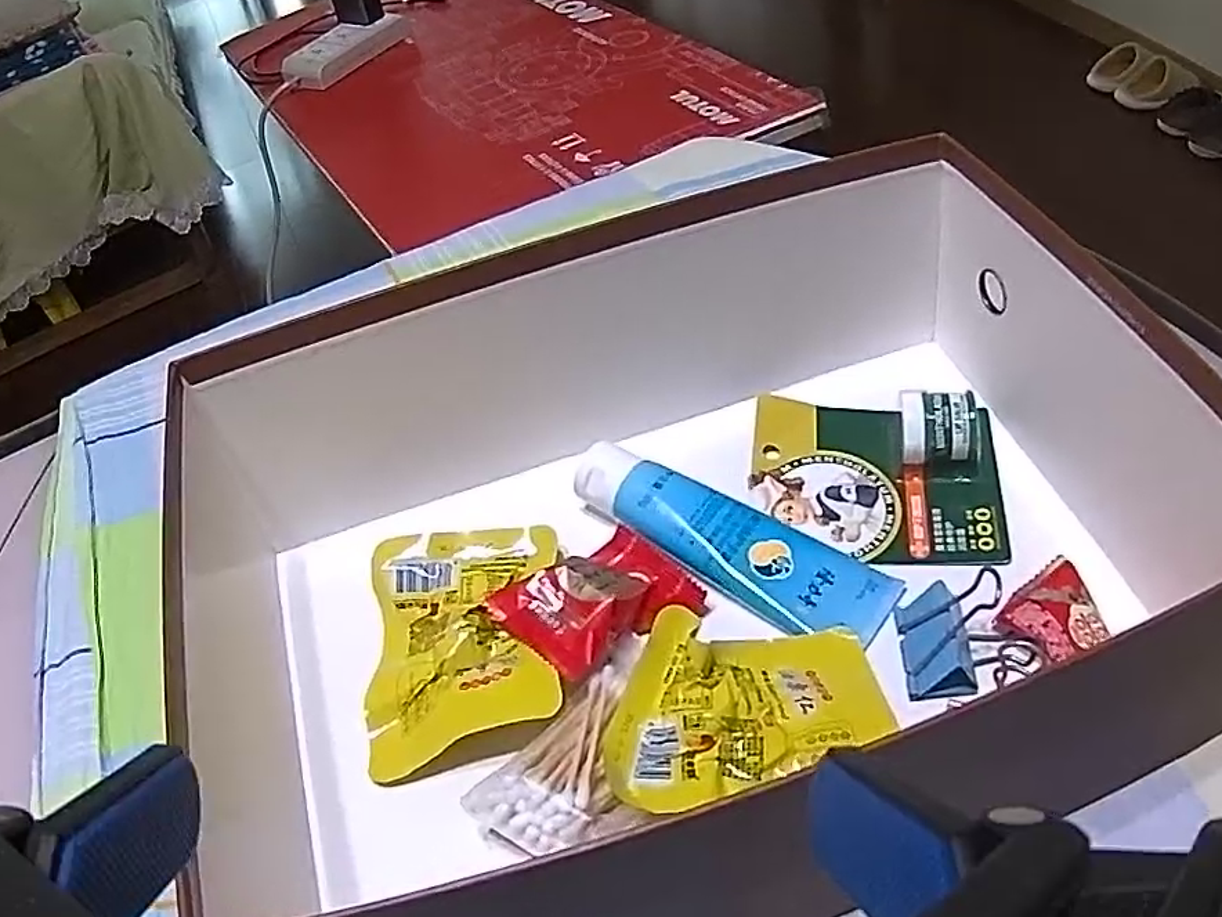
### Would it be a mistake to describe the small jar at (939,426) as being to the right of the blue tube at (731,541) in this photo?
No.

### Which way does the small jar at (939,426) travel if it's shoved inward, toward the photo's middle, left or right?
Left.

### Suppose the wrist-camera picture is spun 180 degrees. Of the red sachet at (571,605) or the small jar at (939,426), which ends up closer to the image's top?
The red sachet.

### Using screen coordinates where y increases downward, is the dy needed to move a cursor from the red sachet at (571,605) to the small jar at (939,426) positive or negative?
Negative.

